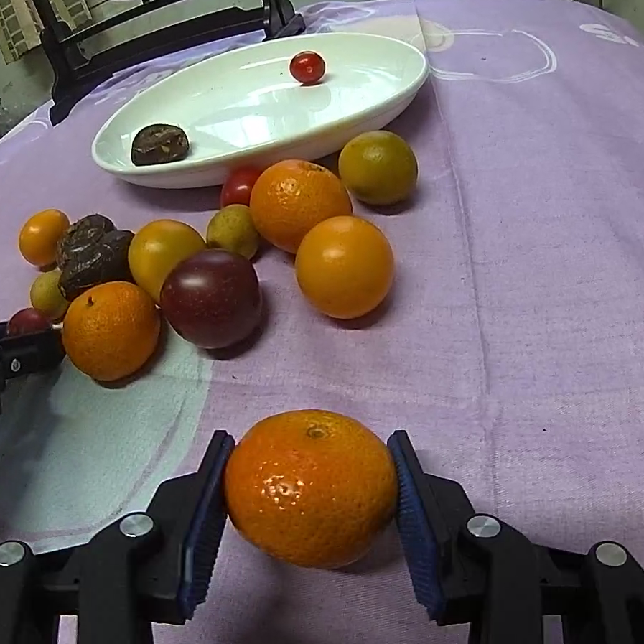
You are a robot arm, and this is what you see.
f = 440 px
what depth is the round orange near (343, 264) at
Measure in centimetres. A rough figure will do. 15 cm
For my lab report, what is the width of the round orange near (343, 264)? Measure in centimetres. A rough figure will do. 4 cm
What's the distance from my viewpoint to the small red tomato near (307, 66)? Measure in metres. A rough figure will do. 0.32 m
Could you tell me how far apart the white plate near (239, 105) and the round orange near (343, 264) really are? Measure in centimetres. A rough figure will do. 26 cm
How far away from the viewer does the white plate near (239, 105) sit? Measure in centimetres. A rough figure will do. 34 cm
